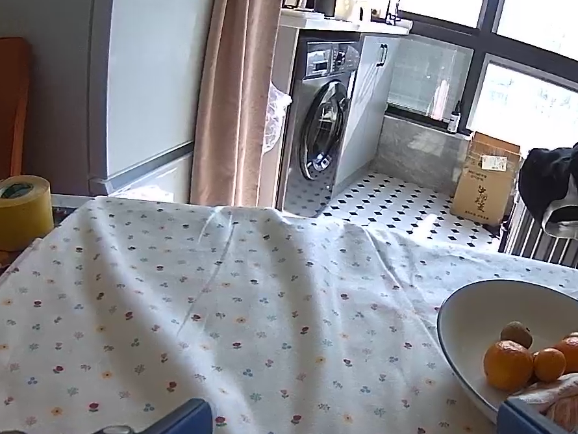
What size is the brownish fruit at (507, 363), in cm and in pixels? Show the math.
Actual span: about 3.8 cm
Endpoints: (496, 388), (518, 343)
Apparent span = sqrt((518 - 496)^2 + (388 - 343)^2) = 50 px
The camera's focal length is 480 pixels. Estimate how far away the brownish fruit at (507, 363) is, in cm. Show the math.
Depth = focal length * actual span / apparent span = 480 * 3.8 / 50 = 36.5 cm
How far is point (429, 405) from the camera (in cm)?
33.9
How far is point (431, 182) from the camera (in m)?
2.871
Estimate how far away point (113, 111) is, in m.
0.834
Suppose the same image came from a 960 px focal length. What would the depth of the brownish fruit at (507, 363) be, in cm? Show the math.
Depth = focal length * actual span / apparent span = 960 * 3.8 / 50 = 73.0 cm
